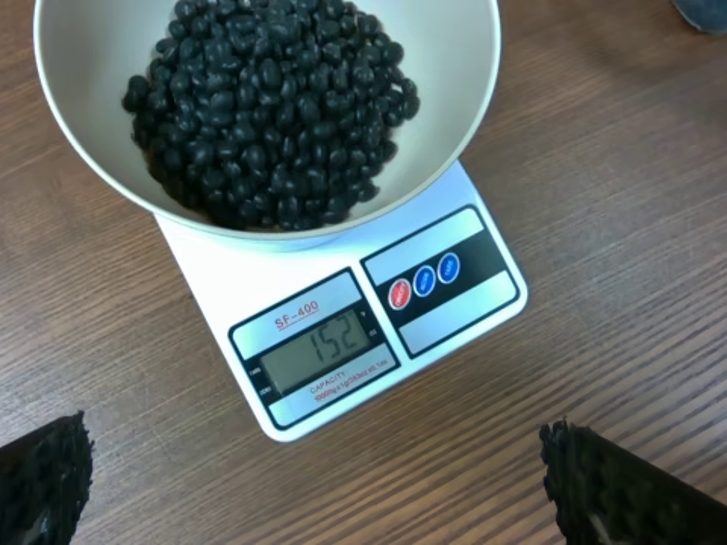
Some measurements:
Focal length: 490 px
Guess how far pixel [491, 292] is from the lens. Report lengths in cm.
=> 25.8 cm
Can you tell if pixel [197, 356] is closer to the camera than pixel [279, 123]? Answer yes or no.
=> No
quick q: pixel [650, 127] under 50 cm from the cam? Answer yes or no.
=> Yes
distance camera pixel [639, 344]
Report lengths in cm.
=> 28.2 cm
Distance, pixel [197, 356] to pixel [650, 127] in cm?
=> 29.7 cm
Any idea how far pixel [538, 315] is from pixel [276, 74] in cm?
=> 18.5 cm
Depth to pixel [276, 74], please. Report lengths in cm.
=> 21.6 cm
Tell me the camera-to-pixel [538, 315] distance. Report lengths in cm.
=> 27.7 cm
